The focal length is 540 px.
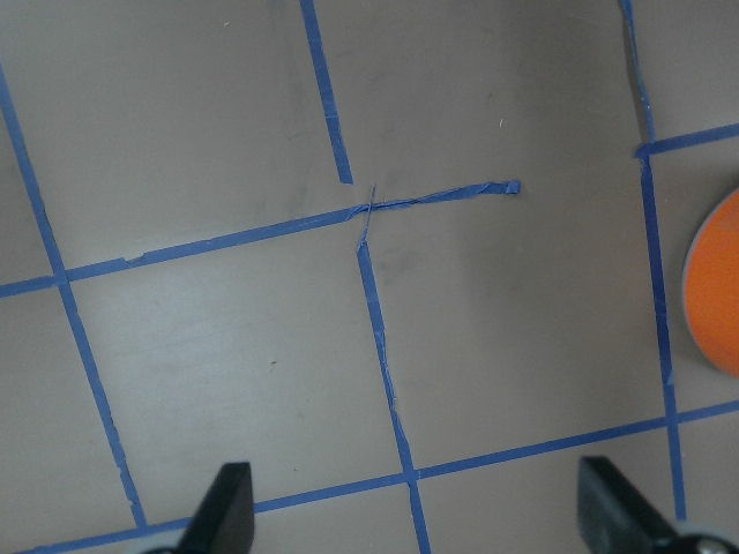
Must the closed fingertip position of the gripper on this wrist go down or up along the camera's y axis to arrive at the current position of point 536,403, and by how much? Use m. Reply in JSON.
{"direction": "down", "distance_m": 0.049}

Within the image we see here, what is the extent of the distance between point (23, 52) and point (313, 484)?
1.356ft

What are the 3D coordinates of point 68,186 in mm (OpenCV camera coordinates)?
(-236, -72, 418)

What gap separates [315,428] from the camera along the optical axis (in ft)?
1.501

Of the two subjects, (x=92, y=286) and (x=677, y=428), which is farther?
(x=677, y=428)

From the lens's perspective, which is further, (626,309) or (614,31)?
(626,309)

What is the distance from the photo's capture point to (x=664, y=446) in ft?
1.535

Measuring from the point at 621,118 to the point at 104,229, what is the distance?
41.6 centimetres

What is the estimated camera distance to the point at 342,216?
0.426m

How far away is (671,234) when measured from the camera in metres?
0.434

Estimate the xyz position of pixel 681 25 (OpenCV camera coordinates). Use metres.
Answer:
(0.237, -0.193, 0.406)

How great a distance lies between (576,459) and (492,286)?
175 millimetres

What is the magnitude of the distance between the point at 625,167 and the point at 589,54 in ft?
0.301

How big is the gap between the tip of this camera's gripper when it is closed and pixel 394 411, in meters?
0.301

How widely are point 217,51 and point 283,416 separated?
296 mm

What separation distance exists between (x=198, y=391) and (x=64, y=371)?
11.1 cm

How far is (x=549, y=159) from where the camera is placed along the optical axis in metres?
0.422

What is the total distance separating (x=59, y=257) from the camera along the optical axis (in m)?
0.427

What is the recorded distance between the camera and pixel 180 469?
1.514ft

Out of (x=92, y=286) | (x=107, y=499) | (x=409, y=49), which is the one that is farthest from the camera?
(x=107, y=499)

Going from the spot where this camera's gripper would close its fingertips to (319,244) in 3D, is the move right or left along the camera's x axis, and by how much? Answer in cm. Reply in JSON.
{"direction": "left", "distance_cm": 5.4}

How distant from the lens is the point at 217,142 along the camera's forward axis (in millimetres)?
414

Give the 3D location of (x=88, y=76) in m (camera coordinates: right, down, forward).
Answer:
(-0.214, -0.153, 0.404)

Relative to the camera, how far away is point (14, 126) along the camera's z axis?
0.409 m

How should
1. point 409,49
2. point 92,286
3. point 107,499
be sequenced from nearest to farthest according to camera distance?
point 409,49
point 92,286
point 107,499

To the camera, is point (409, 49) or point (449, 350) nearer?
point (409, 49)

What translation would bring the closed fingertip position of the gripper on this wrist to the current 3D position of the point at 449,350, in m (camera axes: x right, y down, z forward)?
(0.054, 0.002, 0.287)
